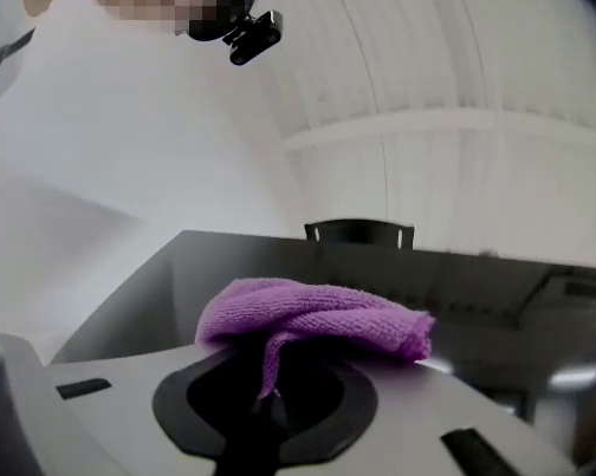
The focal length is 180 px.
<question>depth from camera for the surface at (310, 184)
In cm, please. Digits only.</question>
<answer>167</answer>
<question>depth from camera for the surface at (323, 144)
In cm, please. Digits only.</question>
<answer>135</answer>
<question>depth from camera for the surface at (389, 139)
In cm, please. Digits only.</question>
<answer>111</answer>
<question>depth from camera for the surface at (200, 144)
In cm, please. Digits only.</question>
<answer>72</answer>
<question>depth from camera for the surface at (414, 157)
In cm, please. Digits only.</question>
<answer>111</answer>
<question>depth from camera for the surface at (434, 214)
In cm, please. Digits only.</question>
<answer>129</answer>
